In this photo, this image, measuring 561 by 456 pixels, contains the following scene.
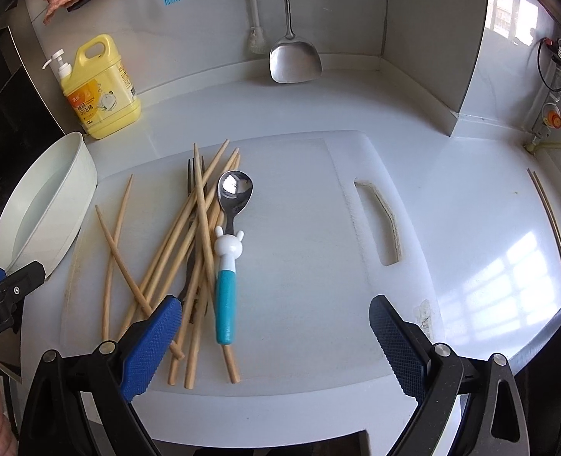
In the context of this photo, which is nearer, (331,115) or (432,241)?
(432,241)

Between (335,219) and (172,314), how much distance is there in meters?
0.16

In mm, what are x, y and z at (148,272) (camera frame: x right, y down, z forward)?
(-119, 39, 187)

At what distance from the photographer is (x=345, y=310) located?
0.17 m

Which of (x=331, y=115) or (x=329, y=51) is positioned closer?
(x=331, y=115)

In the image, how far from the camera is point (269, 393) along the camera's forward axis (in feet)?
0.45

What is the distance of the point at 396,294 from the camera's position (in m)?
0.17

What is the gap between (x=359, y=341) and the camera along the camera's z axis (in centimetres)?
15.2

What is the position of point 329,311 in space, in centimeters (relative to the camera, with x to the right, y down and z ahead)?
(3.7, 6.2, 16.6)

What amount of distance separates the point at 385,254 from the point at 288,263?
0.272 feet

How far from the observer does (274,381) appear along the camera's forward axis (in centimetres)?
14.1

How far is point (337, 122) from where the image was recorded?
308mm

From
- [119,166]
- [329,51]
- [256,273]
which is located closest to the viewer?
[256,273]

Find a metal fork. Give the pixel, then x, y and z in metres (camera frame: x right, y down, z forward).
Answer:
(189, 176), at (-0.101, -0.058, 0.247)

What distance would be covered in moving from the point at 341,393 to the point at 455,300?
129mm

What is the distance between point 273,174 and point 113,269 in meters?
0.20

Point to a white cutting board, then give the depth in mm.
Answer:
[305, 245], 197 mm

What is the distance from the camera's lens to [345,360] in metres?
0.14

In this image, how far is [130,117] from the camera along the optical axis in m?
0.38
